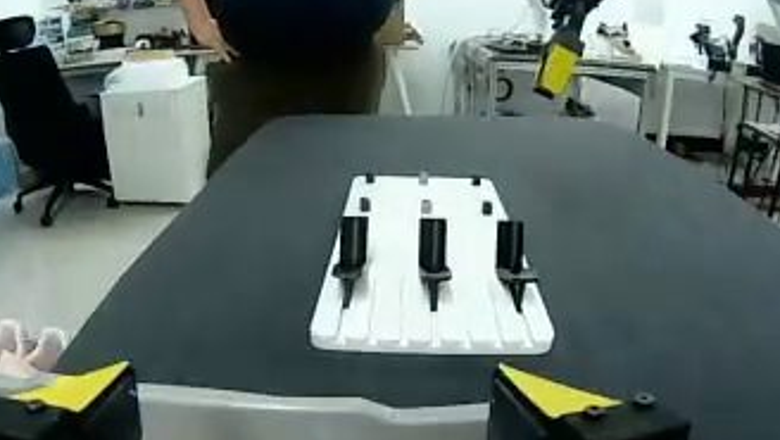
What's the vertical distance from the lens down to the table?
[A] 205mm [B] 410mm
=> [A]
